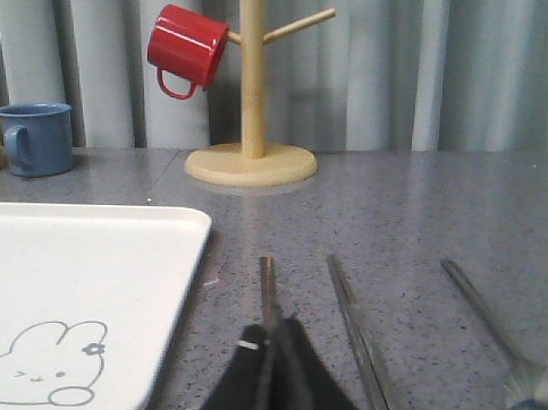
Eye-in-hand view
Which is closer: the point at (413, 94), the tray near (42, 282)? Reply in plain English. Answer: The tray near (42, 282) is closer.
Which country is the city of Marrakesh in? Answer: Marrakesh is in Morocco.
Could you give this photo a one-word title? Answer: Tabletop
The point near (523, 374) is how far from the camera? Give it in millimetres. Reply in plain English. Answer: About 280mm.
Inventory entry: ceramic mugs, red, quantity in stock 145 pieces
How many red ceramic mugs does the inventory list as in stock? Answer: The inventory lists 145 pieces in stock.
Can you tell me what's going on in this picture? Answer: A grey speckled tabletop holds a white tray with a cartoon animal drawn on it, some thin dark sticks or handles, a blue mug and a red mug hanging on a wooden stand, with a pale curtain behind.
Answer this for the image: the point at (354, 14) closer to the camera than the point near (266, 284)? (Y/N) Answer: N
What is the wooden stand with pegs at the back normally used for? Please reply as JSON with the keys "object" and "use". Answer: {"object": "wooden stand with pegs", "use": "hanging mugs"}
